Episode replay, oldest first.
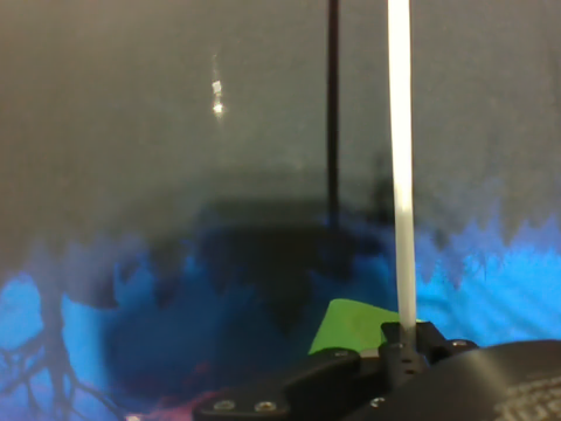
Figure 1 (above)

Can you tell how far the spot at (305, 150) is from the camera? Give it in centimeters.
The depth is 36.8 centimetres.
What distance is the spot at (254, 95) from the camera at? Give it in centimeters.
Roughly 36.1 centimetres from the viewpoint.
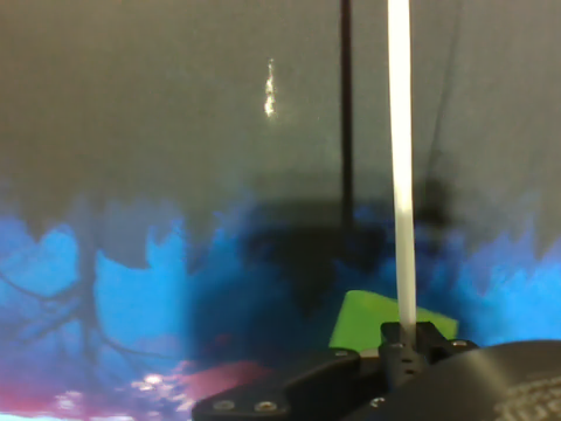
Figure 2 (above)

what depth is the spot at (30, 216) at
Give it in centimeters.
The spot at (30, 216) sits about 38.1 centimetres away.
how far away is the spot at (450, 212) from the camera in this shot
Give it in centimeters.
37.9 centimetres.
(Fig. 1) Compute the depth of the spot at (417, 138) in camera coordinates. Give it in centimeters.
37.5 centimetres, roughly.
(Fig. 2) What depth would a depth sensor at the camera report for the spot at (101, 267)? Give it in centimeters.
38.6 centimetres or so.
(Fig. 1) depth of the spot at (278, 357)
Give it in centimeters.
I'd estimate 38.6 centimetres.
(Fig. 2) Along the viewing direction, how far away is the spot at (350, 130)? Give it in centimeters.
Maybe 37.1 centimetres.
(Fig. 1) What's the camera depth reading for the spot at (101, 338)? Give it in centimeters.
Around 37.4 centimetres.
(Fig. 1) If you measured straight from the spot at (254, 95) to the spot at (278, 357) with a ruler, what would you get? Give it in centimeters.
About 18.7 centimetres, straight-line.
